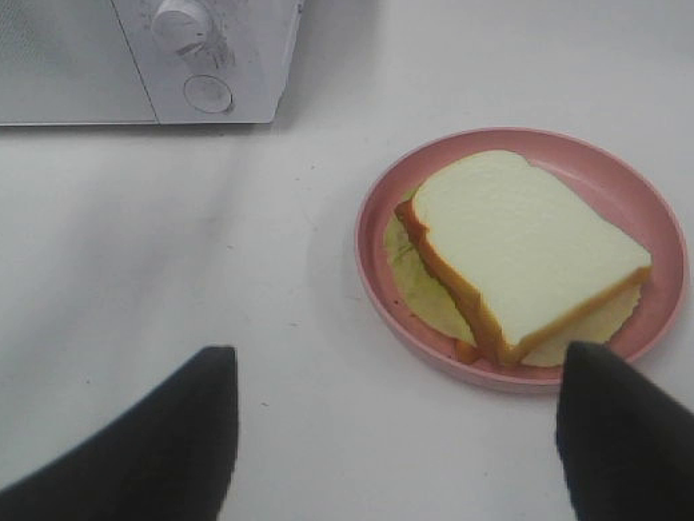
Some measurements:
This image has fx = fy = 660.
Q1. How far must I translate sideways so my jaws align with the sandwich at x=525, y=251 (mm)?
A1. Right: 81 millimeters

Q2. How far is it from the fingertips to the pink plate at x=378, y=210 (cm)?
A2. 33.4 centimeters

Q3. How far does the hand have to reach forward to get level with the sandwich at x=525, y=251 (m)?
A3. 0.259 meters

